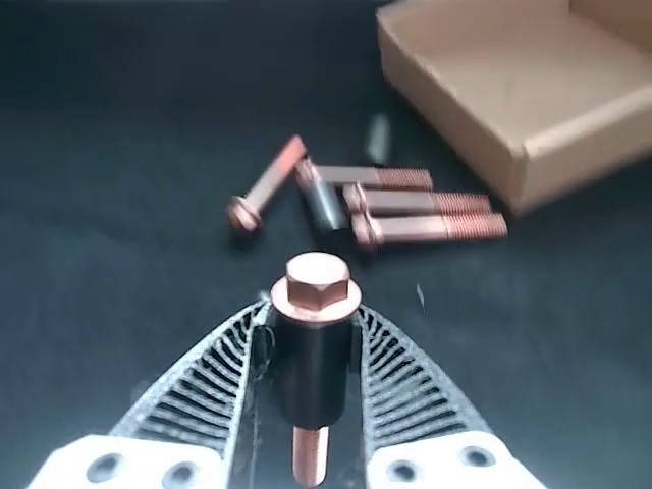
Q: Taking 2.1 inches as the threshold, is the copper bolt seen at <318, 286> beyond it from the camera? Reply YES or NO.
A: YES
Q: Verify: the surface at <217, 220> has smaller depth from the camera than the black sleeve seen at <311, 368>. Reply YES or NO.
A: NO
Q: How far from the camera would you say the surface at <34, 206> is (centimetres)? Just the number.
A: 31.8
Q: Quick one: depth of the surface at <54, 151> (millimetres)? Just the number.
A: 356
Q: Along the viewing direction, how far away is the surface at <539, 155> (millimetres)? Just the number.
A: 219
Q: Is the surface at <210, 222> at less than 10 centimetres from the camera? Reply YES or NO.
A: NO
